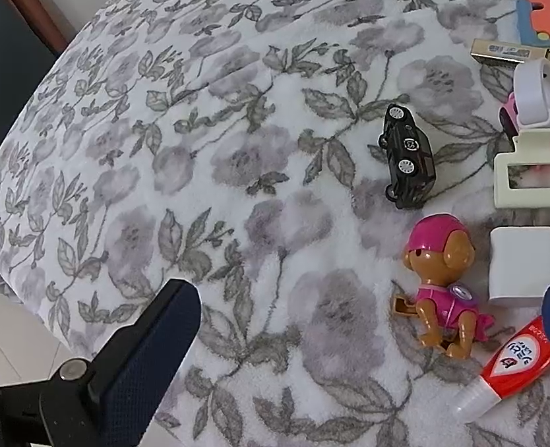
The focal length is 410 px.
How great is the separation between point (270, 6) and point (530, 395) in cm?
46.3

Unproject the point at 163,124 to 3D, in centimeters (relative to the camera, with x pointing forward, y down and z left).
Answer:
(40.8, -9.9, 12.1)

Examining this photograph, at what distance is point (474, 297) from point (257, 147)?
21.3 centimetres

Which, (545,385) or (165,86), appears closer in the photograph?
(545,385)

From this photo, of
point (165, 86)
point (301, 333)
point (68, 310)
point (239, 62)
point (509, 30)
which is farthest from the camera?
point (165, 86)

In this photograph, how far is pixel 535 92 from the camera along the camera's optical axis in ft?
0.634

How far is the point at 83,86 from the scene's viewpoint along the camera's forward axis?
0.547 meters

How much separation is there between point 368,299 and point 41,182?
45.3 centimetres

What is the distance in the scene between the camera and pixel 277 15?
417mm

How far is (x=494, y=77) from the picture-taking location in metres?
0.269

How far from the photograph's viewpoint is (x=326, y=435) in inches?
8.56

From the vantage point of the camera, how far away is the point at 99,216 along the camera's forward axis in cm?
39.1

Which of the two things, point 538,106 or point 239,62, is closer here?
point 538,106

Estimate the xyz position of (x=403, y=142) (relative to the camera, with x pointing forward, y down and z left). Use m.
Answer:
(0.245, -0.052, -0.082)

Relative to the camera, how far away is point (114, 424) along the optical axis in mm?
74

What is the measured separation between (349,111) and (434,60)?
3.42 inches

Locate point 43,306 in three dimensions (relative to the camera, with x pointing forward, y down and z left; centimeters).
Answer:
(37.8, 9.4, 25.1)

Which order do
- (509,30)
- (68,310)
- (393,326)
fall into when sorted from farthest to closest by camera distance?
(68,310) > (509,30) > (393,326)

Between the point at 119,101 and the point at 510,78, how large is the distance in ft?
1.444

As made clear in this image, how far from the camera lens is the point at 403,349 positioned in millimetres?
222

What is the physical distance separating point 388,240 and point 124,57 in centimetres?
47.6

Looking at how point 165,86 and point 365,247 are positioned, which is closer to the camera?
point 365,247

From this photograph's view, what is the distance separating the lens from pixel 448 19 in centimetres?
31.1
